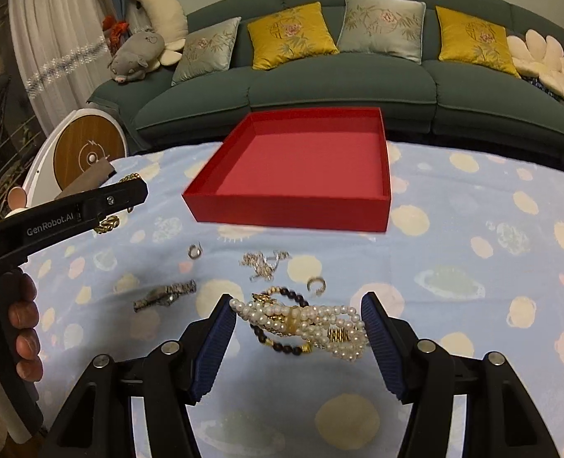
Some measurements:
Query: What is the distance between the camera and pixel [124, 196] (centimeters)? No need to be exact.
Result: ~14 centimeters.
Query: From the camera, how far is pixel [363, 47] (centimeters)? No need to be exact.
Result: ~94 centimeters.
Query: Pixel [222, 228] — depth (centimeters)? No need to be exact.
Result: ~31 centimeters.
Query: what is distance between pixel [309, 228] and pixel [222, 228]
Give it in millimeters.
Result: ~110 millimeters.
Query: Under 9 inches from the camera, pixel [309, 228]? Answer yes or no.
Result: No.
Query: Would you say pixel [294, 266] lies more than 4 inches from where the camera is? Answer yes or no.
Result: Yes.
